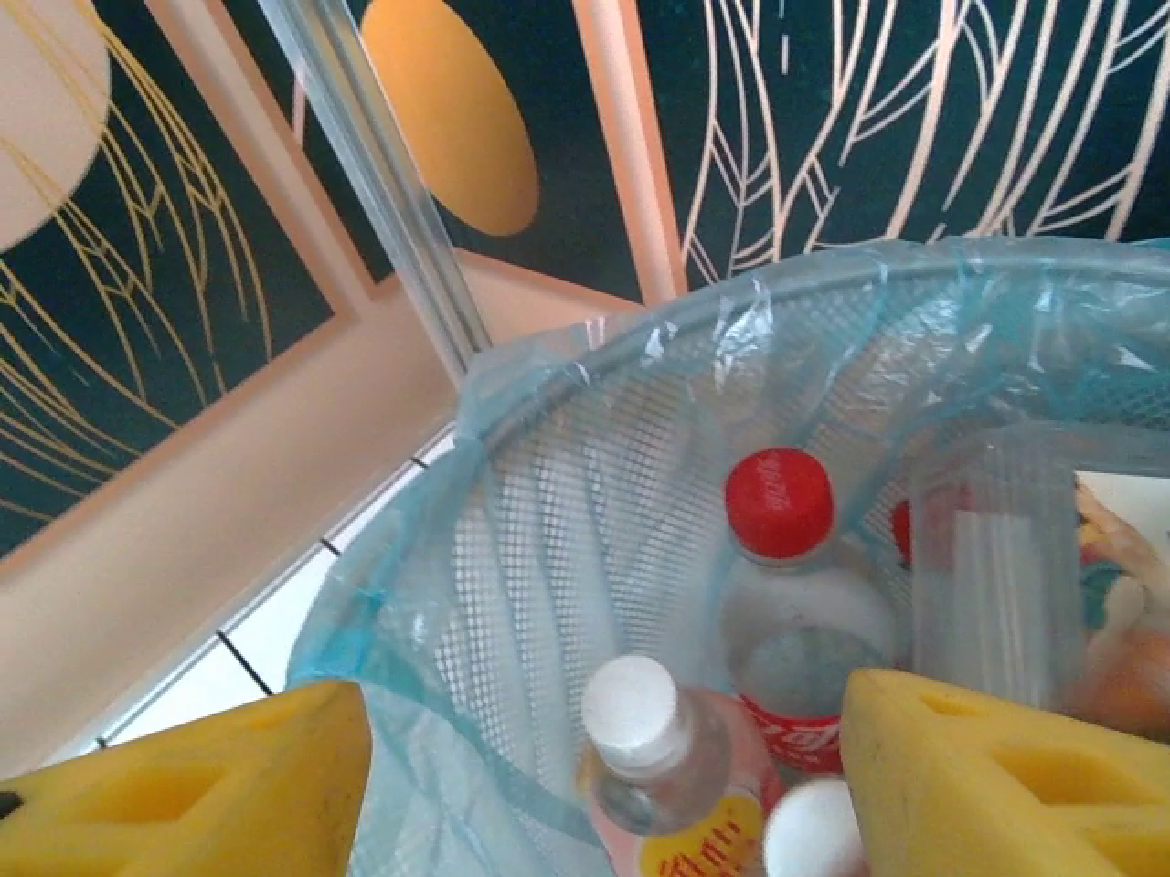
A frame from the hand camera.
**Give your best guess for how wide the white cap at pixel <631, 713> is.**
3cm

